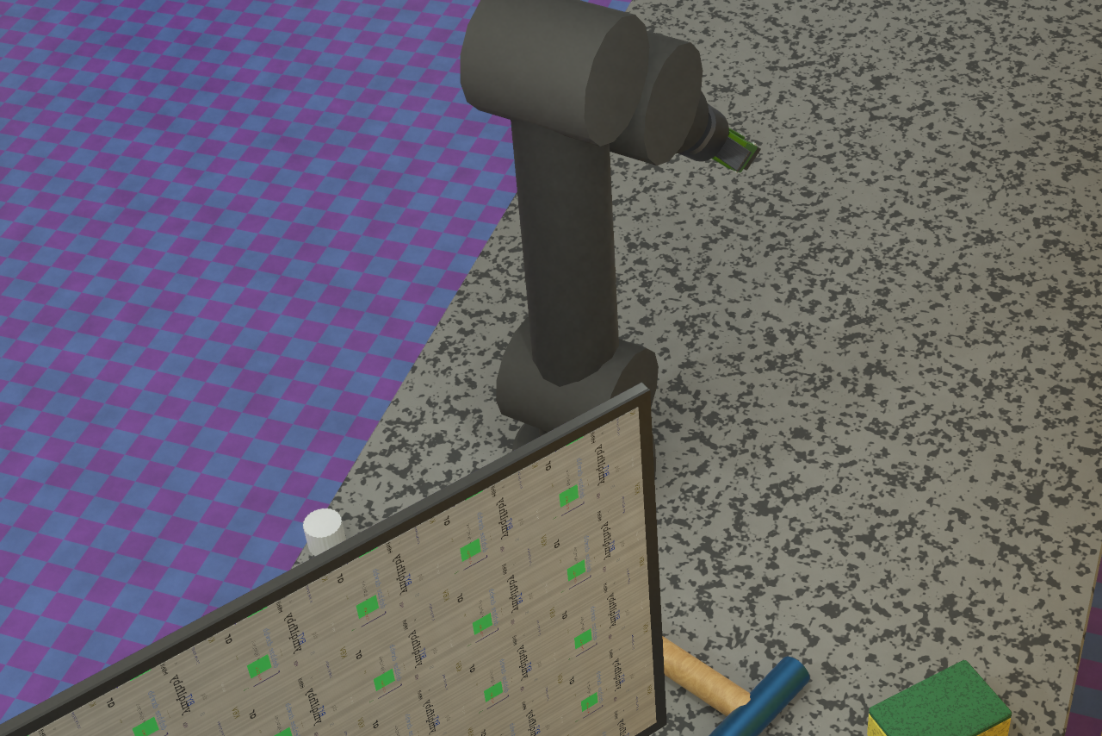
Comparing the cap at pixel (323, 530) with point (498, 679), the nearer to the camera is point (498, 679).
Looking at point (669, 643) and point (238, 101), what sits nearer the lens is point (669, 643).
The range from the camera to point (323, 543) is 1.55 m.
